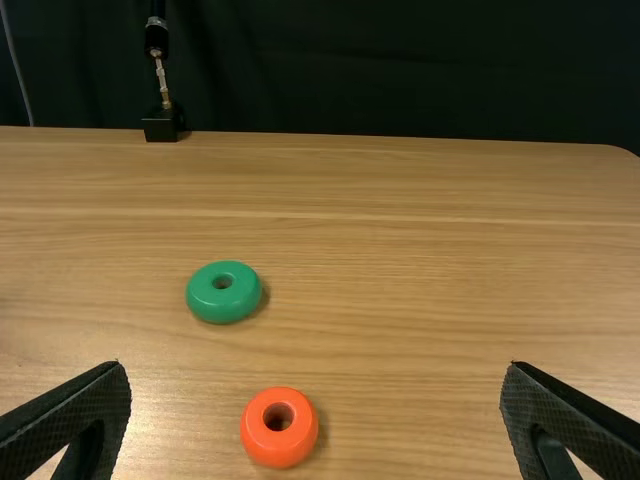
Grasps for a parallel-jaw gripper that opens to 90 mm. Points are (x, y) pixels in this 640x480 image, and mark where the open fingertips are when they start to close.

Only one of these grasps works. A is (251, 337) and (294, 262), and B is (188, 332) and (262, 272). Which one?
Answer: B

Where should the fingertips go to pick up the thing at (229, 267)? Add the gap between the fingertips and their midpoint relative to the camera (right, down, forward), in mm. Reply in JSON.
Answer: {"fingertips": [[173, 307], [274, 289]], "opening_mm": 79, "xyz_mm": [-70, 45, 309]}

